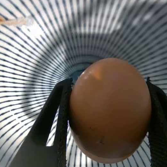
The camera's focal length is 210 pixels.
What distance is the brown egg at (109, 110) from the camera at? Measure in inches. A rough figure will do. Don't use digits. -> four inches
How far is the blue-striped bowl at (11, 46) away from the brown egg at (109, 110)? Measure in inches. A rough figure will do. Don't use digits. -> three inches
